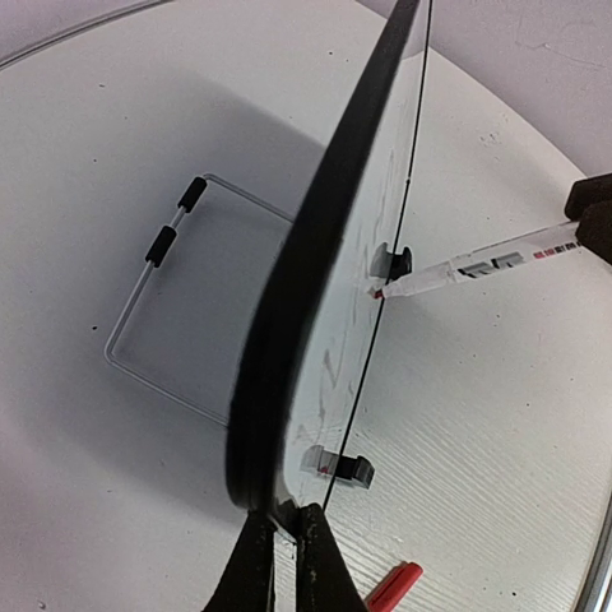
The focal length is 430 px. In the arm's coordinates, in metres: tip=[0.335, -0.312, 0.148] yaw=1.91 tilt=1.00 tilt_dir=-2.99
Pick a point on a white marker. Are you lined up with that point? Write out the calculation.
White marker: at (539, 245)
Spot straight below the gripper: (215, 522)
Error right in the image: about 0.088 m
Error up in the image: about 0.084 m
Image right, in the arm's axes = (cos(yaw), sin(yaw)) = (cos(1.91), sin(1.91)) = (-0.333, 0.943)
Image up, in the arm's axes = (-sin(yaw), cos(yaw)) = (-0.943, -0.333)
Move = error right * image right + error up * image up = 0.088 * (-0.333, 0.943) + 0.084 * (-0.943, -0.333) = (-0.109, 0.055) m
Target = tip + move = (0.335, -0.312) + (-0.109, 0.055) = (0.226, -0.257) m
Length of the move = sqrt((-0.109)^2 + 0.055^2) = 0.122 m
Lined up (within 0.02 m)? 0.122 >= 0.02, so no
